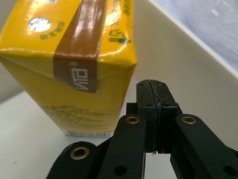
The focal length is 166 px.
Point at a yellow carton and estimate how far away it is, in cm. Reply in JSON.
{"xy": [66, 65], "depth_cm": 5.0}
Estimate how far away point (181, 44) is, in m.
0.11
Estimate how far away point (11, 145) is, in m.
0.13
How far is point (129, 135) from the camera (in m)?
0.06
